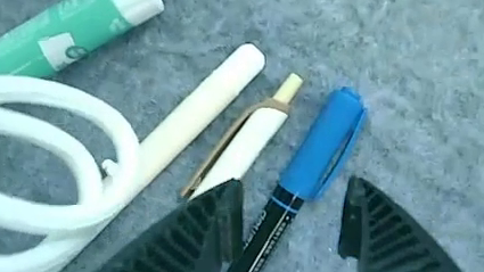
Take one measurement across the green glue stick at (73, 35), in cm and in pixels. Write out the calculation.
Real size ≈ 1.9 cm
Edge pixels: (55, 4), (85, 55)
Apparent size = √((85 − 55)² + (55 − 4)²) = 59 px
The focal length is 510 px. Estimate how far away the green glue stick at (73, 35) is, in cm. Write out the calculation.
Depth = focal length × real size ÷ apparent size = 510 × 1.9 ÷ 59 = 16.4 cm
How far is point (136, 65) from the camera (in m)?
0.18
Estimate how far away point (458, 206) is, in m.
0.18
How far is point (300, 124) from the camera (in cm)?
18.2
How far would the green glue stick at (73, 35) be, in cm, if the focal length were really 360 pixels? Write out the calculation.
Depth = focal length × real size ÷ apparent size = 360 × 1.9 ÷ 59 = 11.6 cm
